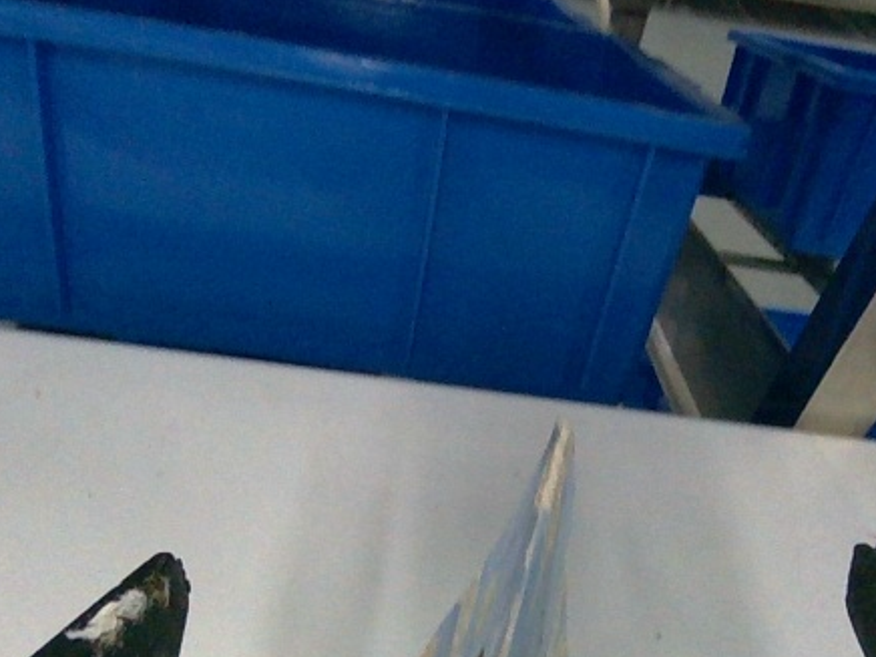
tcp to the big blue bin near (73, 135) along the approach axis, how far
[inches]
Roughly 12.6 in.
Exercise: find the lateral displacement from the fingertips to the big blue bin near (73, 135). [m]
Left: 0.191 m.
